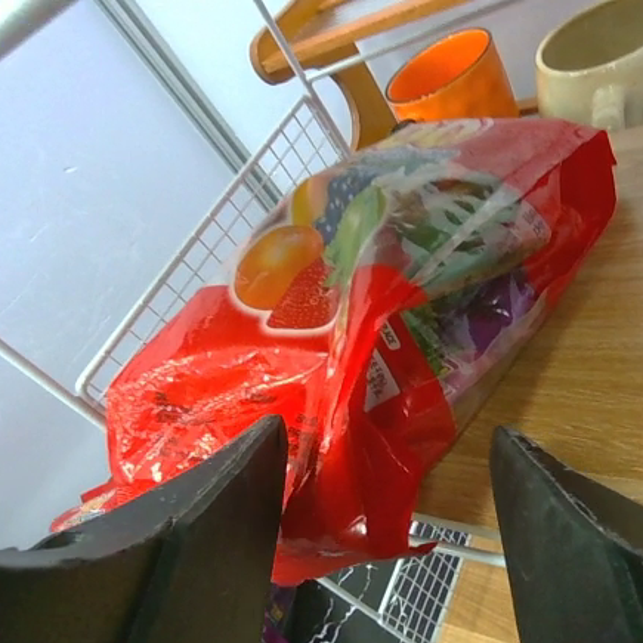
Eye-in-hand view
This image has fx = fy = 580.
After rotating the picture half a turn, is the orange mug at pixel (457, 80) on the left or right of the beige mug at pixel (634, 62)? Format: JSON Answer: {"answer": "right"}
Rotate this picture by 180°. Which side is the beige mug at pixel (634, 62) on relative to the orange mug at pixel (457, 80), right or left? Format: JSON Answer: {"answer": "left"}
